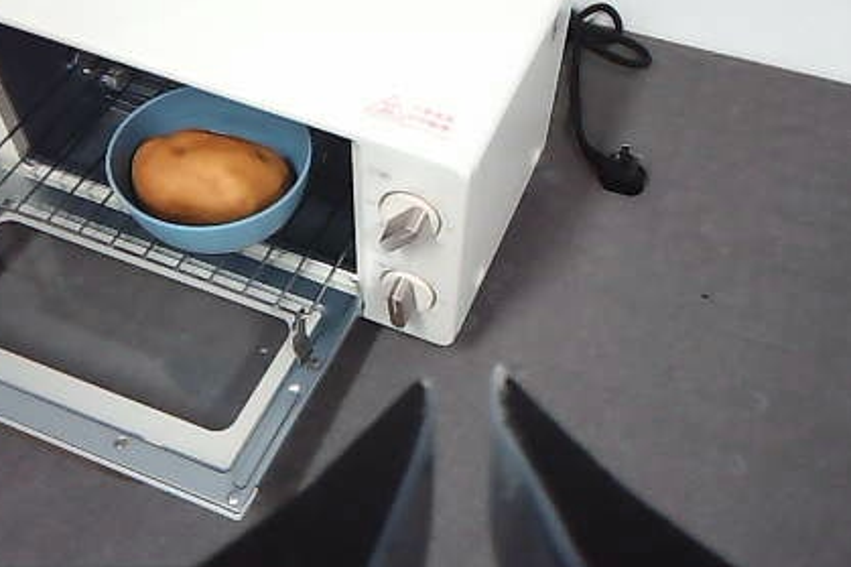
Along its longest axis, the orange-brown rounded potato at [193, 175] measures 9 centimetres.
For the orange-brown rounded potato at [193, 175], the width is 6 centimetres.
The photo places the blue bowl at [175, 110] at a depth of 56 centimetres.
